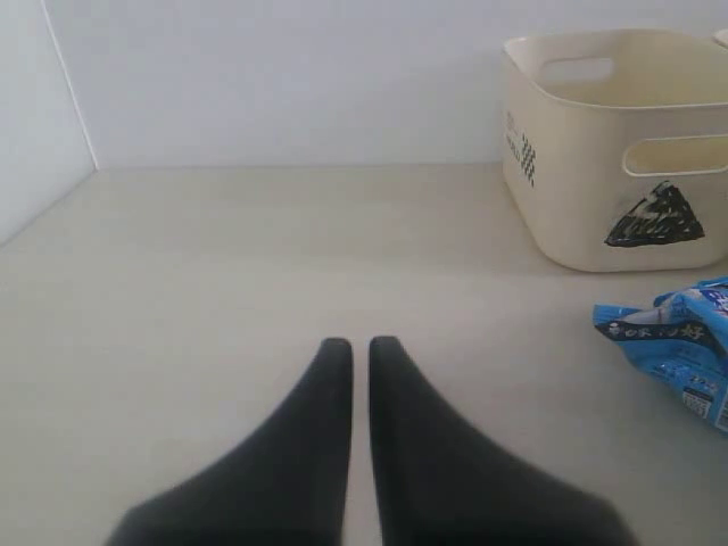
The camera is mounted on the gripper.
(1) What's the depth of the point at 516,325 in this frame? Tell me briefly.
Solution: About 404 millimetres.
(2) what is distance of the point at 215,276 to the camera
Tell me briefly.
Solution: 484 millimetres.
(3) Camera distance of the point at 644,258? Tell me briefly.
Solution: About 436 millimetres from the camera.
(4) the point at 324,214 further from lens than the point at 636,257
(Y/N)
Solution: Y
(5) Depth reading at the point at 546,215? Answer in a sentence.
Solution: That's 451 millimetres.
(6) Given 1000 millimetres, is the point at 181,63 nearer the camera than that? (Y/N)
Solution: Y
